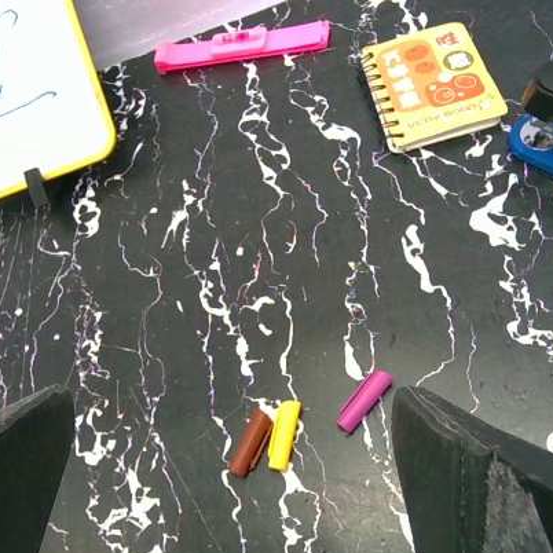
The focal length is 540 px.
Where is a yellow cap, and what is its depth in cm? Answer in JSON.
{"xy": [289, 411], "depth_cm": 32.7}
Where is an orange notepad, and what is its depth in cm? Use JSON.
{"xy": [435, 92], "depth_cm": 39.0}
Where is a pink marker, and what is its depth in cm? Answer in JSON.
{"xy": [374, 385], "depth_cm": 31.8}
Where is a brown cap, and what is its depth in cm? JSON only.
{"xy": [257, 432], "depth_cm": 32.8}
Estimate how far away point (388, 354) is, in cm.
33.5
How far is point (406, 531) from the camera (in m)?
0.293
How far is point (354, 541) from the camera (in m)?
0.298
